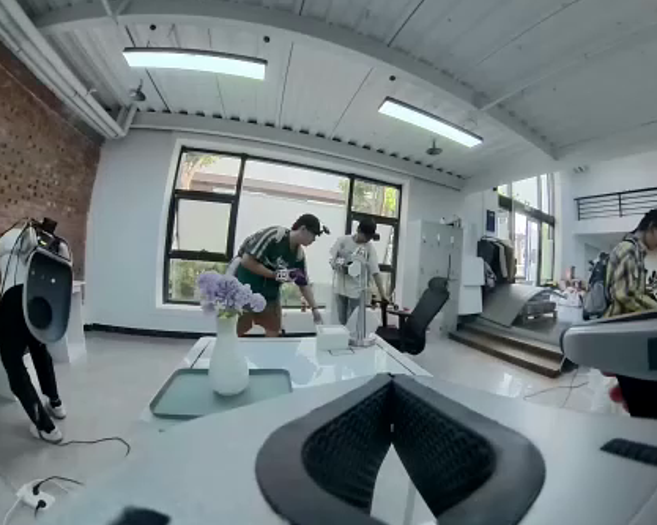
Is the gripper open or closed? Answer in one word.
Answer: Open
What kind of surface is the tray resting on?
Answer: A glossy white table
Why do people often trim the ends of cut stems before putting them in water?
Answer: A fresh cut helps the stems take up water, so the blooms last longer.
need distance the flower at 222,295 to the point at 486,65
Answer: 7.9 feet.
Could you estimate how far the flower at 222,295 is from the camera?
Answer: 1.8 feet.
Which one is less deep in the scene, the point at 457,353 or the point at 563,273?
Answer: The point at 457,353.
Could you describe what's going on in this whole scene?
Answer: This is a bright indoor workspace with white walls, a brick section on the left and large windows at the back. Two people in caps are leaning over or standing by a white table, and others are partly visible at the left and right edges. In front of them are a white vase of purple flowers on a green tray, with a dark gripper at the bottom of the view.
